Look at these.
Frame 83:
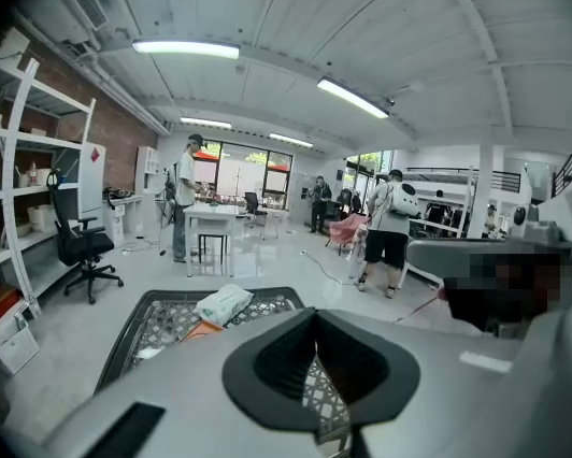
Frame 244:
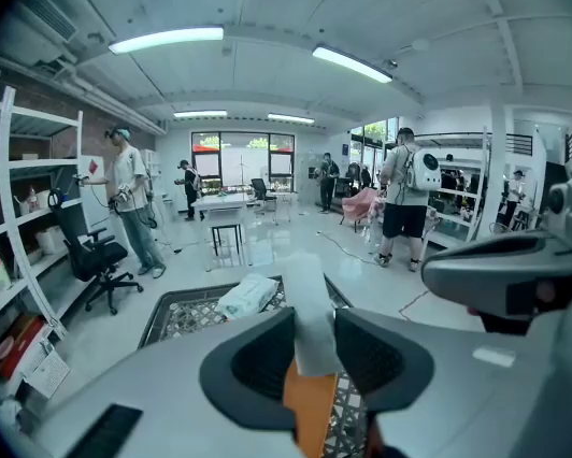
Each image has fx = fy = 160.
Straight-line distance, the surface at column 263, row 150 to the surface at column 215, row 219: 13.2 feet.
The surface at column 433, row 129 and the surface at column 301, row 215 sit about 24.1 feet from each other.
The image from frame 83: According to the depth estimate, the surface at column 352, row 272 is 7.5 feet from the camera.
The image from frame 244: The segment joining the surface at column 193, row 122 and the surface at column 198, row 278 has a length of 15.9 feet.
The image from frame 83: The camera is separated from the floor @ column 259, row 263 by 7.9 feet.
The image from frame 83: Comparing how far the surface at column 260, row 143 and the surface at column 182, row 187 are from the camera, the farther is the surface at column 260, row 143.
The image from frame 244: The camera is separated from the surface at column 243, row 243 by 8.4 feet.
